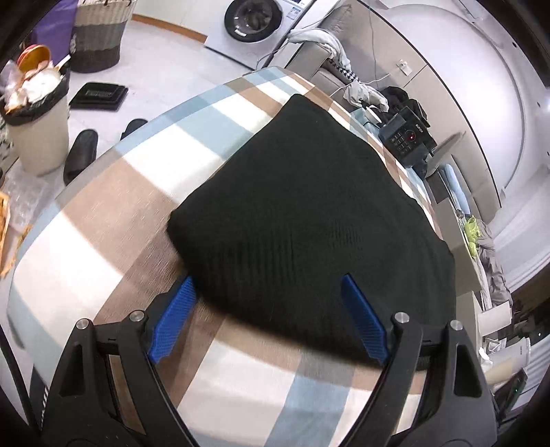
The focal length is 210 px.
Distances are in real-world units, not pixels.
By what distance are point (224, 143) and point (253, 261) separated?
0.147 m

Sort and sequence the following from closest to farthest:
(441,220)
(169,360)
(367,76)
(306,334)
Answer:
1. (169,360)
2. (306,334)
3. (441,220)
4. (367,76)

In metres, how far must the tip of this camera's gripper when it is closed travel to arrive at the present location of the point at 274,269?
0.014

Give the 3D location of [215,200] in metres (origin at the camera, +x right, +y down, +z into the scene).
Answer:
(-0.036, -0.012, 0.143)

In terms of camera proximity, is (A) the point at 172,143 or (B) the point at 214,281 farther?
(A) the point at 172,143

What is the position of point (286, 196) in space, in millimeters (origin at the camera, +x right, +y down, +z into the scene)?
(16, -19, 185)

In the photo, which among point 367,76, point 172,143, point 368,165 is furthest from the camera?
point 367,76

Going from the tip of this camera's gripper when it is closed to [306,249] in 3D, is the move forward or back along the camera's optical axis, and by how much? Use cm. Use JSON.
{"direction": "forward", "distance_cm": 3.8}

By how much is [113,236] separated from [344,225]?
0.209 m

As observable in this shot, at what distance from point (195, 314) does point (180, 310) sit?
3.1cm

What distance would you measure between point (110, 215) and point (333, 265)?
183 mm

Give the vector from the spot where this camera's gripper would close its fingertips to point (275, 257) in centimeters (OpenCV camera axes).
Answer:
(0.5, -0.7, 1.9)

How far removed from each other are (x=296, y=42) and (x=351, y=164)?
160.3cm

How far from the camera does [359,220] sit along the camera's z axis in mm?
233

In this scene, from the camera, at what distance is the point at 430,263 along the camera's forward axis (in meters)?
0.322

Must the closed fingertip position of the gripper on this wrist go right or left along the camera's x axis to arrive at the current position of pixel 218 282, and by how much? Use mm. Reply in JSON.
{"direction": "left", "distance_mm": 30}

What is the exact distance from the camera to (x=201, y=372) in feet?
0.323

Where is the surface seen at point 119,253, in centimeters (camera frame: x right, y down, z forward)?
(-9.8, 2.3, 11.3)

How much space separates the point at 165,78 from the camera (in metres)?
1.068

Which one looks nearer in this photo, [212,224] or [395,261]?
[212,224]

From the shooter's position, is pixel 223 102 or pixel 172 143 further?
pixel 223 102

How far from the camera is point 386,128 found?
0.986 meters

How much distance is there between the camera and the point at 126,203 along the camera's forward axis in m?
0.133

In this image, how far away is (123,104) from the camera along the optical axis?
795 mm

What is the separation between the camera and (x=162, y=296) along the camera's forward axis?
0.086 m

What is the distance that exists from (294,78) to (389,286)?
0.554 metres

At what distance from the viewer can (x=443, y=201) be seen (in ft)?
3.130
